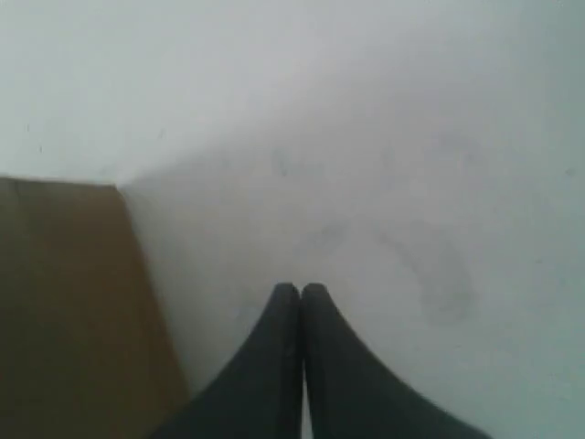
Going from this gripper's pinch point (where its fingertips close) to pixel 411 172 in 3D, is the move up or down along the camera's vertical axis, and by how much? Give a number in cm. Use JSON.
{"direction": "up", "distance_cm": 4.9}

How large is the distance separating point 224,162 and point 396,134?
10.8 cm

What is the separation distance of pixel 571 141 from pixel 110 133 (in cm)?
28.3

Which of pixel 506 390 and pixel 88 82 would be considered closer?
pixel 506 390

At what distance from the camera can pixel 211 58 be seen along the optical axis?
0.298 m

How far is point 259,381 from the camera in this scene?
74 mm

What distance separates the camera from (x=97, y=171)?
1.060 ft

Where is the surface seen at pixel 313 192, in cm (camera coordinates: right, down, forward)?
(1.3, -0.5, 26.2)

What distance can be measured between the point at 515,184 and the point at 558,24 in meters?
0.083

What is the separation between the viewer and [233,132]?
0.286 meters

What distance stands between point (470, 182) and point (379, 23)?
10.5 cm

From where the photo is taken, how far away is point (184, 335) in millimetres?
285

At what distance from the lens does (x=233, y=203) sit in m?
0.281

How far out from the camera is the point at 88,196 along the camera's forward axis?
0.276 meters

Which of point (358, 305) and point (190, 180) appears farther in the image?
point (190, 180)

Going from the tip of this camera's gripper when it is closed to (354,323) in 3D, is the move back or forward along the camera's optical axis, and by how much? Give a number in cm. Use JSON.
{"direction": "forward", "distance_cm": 12.6}

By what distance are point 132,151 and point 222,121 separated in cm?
7.2

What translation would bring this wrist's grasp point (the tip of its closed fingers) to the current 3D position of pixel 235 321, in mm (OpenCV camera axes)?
(-35, 39, 152)

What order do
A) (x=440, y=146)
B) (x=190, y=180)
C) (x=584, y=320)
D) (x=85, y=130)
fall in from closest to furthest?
(x=584, y=320) → (x=440, y=146) → (x=190, y=180) → (x=85, y=130)

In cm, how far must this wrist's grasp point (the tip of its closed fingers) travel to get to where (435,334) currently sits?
13.5

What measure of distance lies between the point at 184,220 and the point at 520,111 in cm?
20.4

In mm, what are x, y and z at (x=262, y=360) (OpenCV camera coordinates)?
(-5, 29, 81)

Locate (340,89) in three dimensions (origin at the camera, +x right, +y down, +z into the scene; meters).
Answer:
(0.029, -0.065, 0.263)

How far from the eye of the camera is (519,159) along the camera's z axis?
0.225 m

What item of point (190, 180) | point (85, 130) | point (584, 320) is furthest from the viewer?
point (85, 130)

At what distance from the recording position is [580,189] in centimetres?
21.4

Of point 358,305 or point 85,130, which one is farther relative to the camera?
point 85,130
